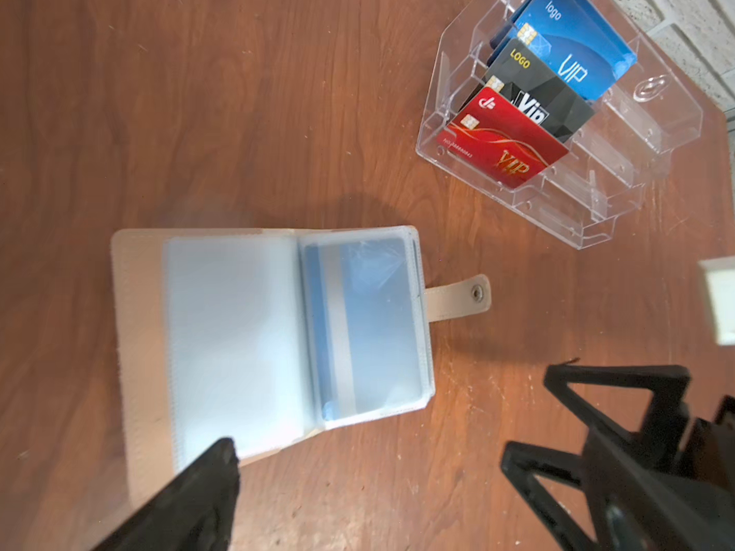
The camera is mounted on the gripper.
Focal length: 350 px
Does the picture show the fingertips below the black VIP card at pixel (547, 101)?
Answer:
Yes.
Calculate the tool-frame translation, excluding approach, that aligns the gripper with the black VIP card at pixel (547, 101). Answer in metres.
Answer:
Move the gripper 0.095 m right and 0.065 m up.
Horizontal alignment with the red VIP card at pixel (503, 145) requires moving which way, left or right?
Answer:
Pretty sure it's right.
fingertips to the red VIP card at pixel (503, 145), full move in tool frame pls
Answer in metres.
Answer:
The hand-frame displacement from the fingertips to the red VIP card at pixel (503, 145) is 0.069 m right, 0.035 m up and 0.205 m forward.
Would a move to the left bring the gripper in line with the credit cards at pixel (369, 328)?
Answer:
yes
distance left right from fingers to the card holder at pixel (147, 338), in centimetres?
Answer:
Just about 12.0 cm left.
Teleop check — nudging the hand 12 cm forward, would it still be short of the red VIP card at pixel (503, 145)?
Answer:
yes
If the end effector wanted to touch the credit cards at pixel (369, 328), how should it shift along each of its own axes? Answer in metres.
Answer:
Measured from the fingertips in the end effector's frame, the credit cards at pixel (369, 328) lies 0.024 m left, 0.037 m down and 0.094 m forward.
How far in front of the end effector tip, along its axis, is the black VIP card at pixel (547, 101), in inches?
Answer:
7.8 in.
